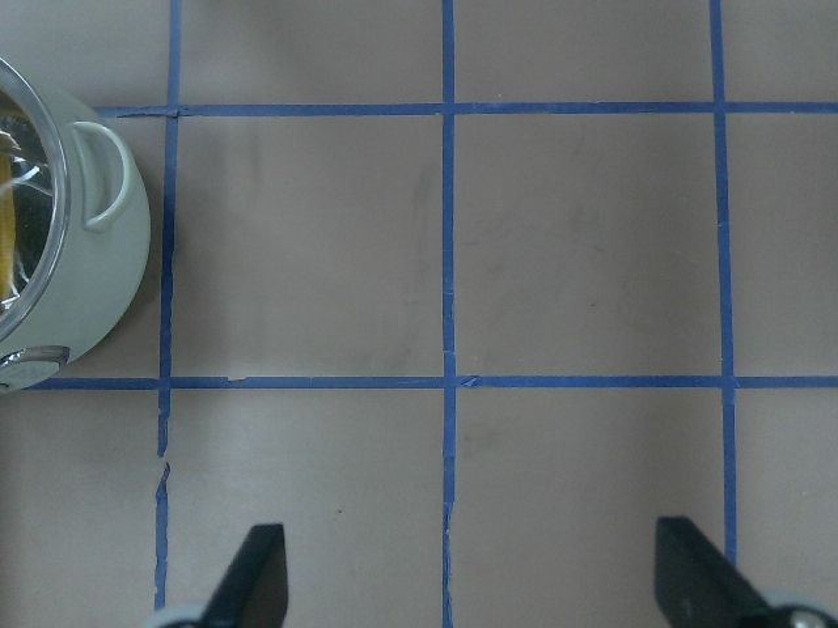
<question>up or down in the picture so the gripper points at the pot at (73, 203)</question>
<answer>To aim directly at the pot, the end effector must shift, in its own camera frame, up.</answer>
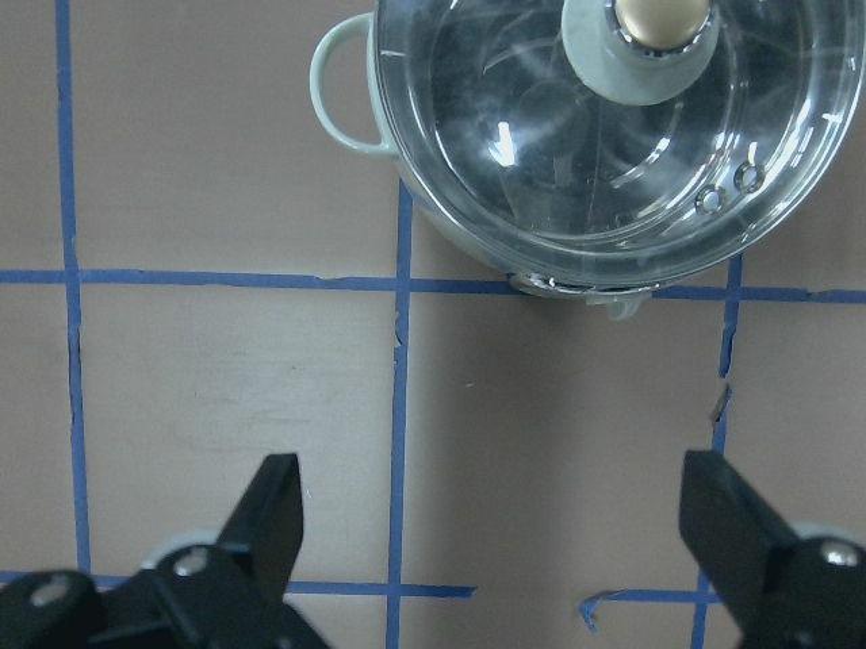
<question>up or down in the picture so the gripper points at the lid at (636, 93)</question>
<answer>To aim directly at the lid at (636, 93), the end effector must shift, in its own camera frame, up.</answer>
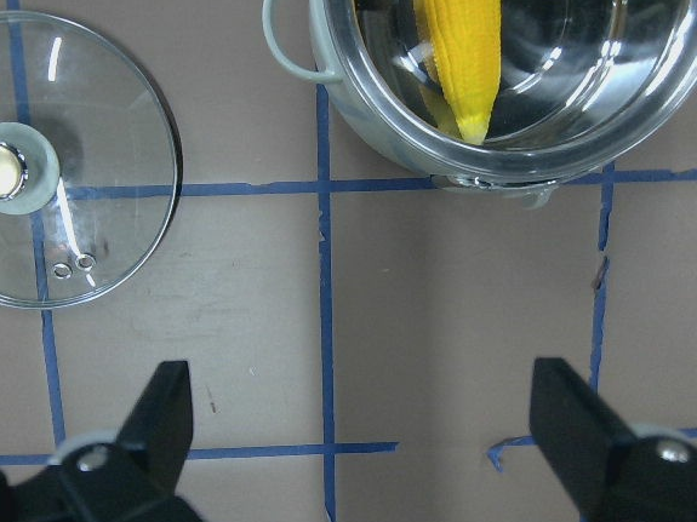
<question>up or down in the picture so the gripper points at the pot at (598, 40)</question>
<answer>To aim directly at the pot, the end effector must shift, in its own camera frame, up.</answer>
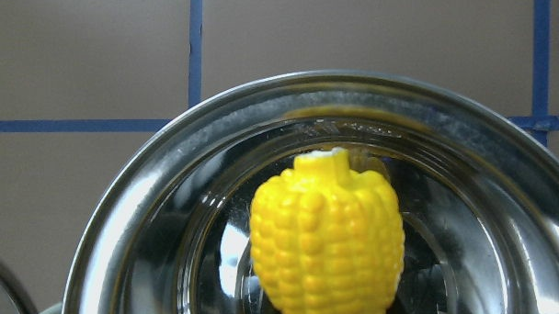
<question>up or down in the picture so the gripper points at the lid at (495, 214)</question>
<answer>To aim directly at the lid at (495, 214), the end effector must shift, in its own camera frame, up.</answer>
